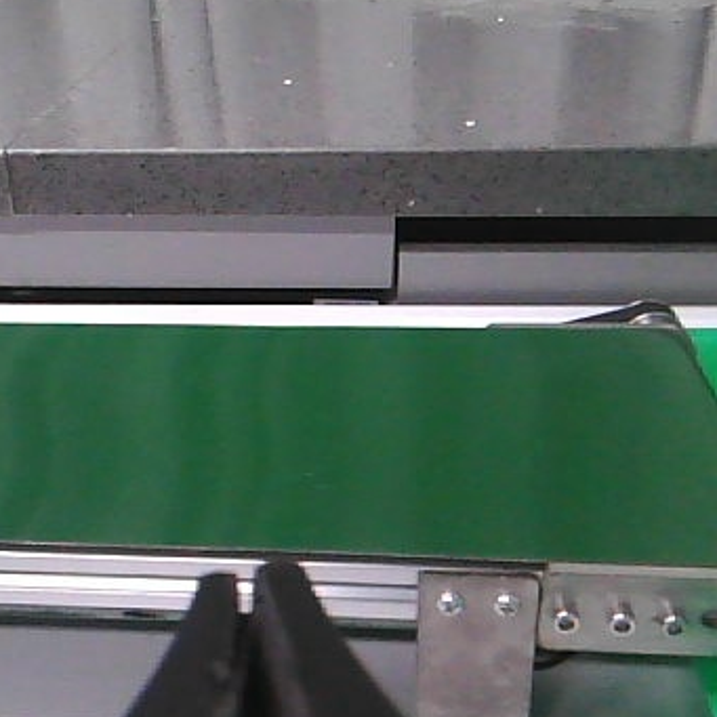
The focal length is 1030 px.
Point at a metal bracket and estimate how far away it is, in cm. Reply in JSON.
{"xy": [474, 615], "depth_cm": 29.5}
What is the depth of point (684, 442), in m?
0.341
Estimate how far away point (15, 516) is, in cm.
31.9
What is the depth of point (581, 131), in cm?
57.4
